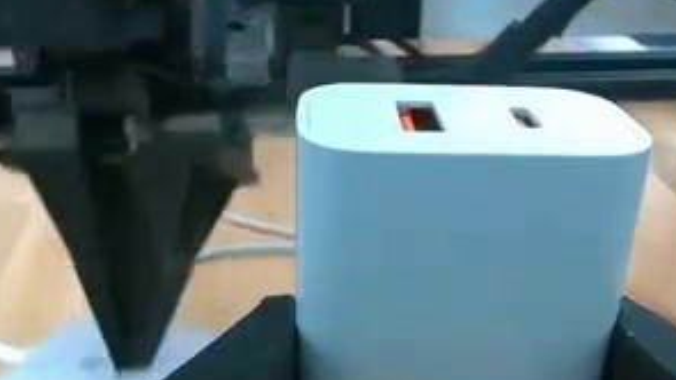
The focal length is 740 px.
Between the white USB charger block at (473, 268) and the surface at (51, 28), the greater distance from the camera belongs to the surface at (51, 28).
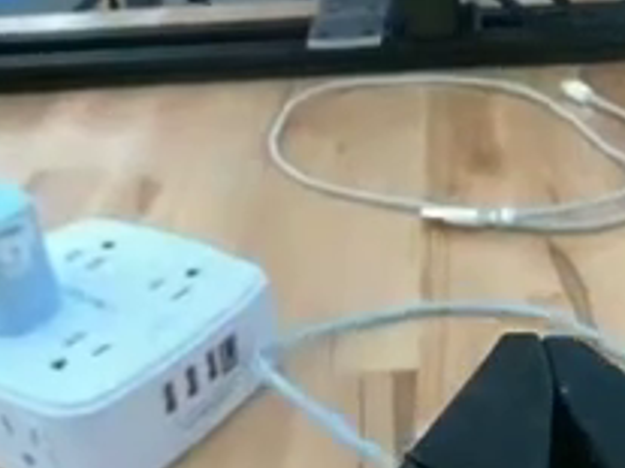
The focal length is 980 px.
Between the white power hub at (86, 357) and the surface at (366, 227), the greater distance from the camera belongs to the surface at (366, 227).
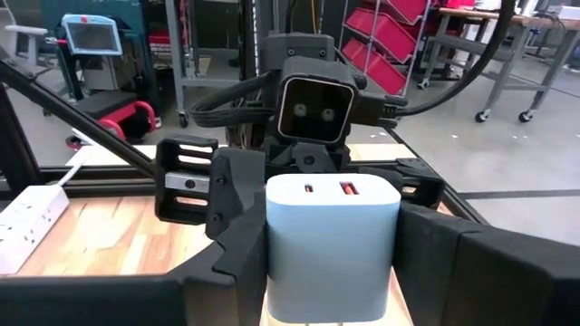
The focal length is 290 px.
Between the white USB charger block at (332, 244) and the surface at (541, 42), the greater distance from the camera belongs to the surface at (541, 42).
